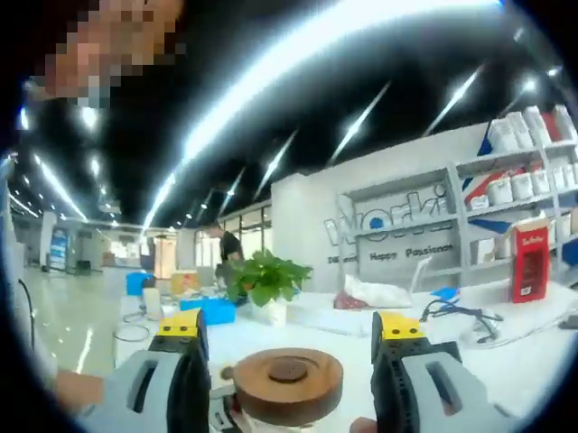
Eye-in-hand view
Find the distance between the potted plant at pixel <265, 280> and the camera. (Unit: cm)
77.2cm
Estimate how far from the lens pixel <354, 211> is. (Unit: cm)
289.2cm
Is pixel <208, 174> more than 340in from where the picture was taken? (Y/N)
N
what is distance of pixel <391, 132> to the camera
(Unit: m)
2.540m
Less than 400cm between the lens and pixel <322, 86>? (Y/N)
Y
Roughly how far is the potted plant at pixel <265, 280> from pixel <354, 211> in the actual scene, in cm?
239.6cm
